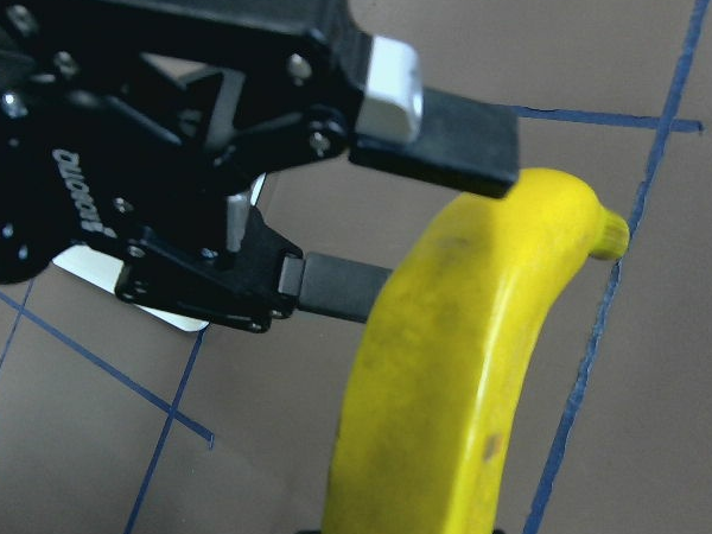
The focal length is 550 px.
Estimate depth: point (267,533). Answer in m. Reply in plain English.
Looking through the camera, point (267,533) is about 0.523 m away.
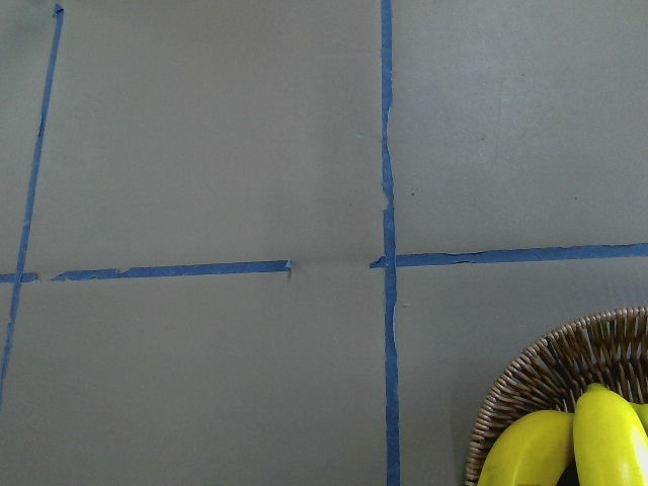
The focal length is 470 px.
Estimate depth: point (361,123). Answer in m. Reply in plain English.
Looking through the camera, point (361,123) is about 0.429 m away.
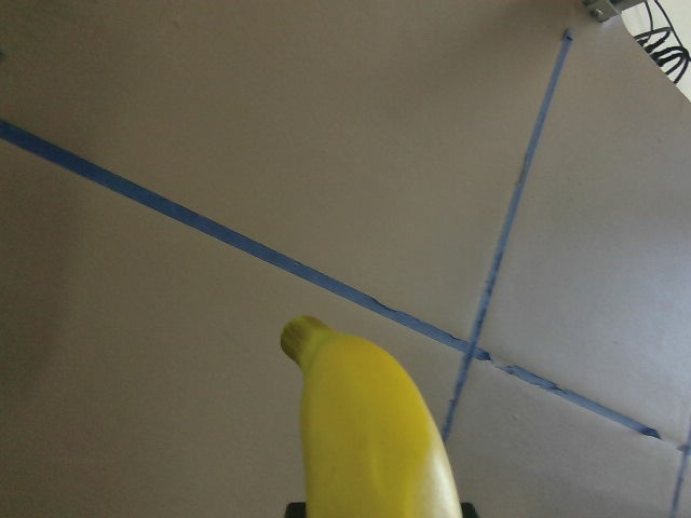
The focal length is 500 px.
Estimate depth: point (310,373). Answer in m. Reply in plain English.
Looking through the camera, point (310,373) is about 0.151 m away.
